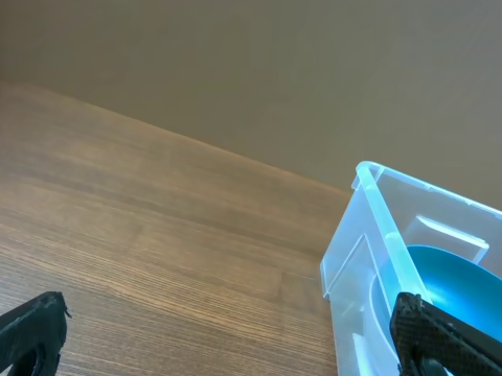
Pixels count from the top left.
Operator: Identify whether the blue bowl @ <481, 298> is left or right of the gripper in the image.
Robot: right
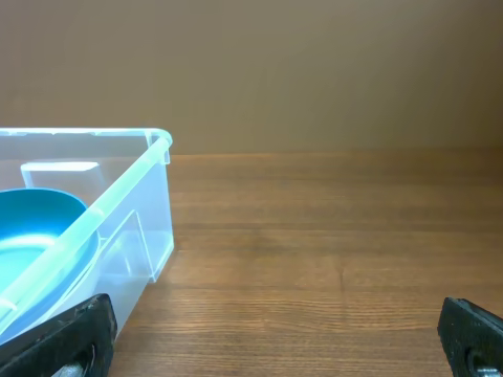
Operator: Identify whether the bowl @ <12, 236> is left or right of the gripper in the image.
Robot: left
